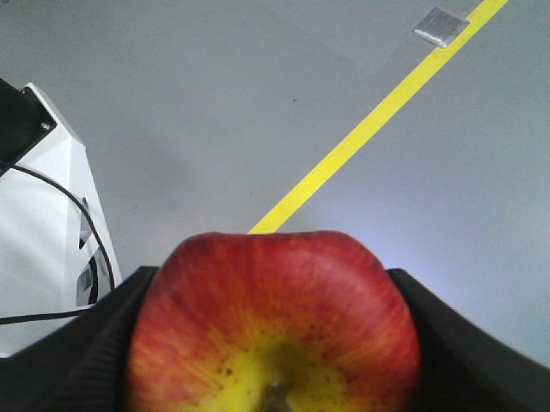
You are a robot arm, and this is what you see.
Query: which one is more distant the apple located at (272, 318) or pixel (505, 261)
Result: Pixel (505, 261) is further.
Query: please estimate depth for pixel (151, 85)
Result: The camera is 1.465 metres from pixel (151, 85).
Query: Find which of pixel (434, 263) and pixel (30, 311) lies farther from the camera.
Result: Farther: pixel (434, 263)
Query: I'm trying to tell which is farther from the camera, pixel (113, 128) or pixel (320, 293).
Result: It's pixel (113, 128).
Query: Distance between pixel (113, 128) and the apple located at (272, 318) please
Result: It comes to 1.444 metres.
